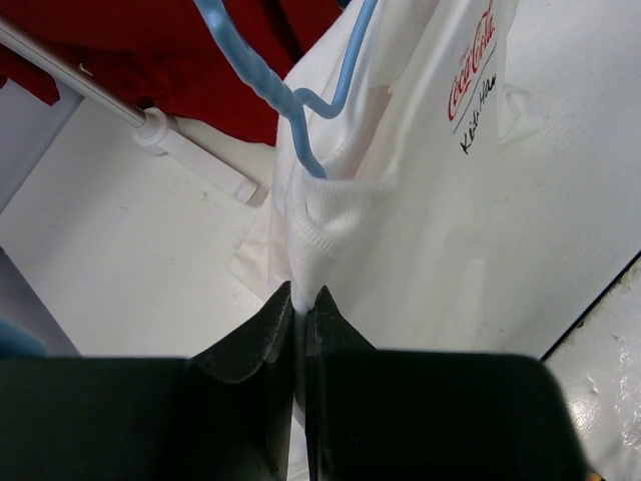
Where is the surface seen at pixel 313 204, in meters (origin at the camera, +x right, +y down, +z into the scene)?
(-0.001, -0.013, 0.119)

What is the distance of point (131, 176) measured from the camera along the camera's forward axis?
55.6cm

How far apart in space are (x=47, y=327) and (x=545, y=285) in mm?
662

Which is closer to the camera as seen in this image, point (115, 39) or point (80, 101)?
point (115, 39)

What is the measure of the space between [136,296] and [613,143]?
0.581 metres

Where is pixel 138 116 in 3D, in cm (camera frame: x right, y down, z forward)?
(-22.6, -16.5, 49.3)

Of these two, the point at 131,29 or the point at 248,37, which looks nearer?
the point at 248,37

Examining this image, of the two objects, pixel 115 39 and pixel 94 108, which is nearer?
pixel 115 39

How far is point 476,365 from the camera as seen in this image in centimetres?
3.4

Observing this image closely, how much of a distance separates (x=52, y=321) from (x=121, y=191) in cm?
22.1

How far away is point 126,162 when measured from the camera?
1.846 ft

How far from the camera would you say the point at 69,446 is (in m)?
0.030

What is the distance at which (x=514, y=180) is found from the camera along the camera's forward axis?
40.4 centimetres

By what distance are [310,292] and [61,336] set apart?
596 mm

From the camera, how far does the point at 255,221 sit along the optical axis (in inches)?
19.22

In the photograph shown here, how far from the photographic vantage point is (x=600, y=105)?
388mm

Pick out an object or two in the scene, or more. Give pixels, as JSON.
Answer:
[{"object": "pale-blue hanger", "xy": [256, 80]}]

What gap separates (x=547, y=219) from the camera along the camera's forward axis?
1.280 feet
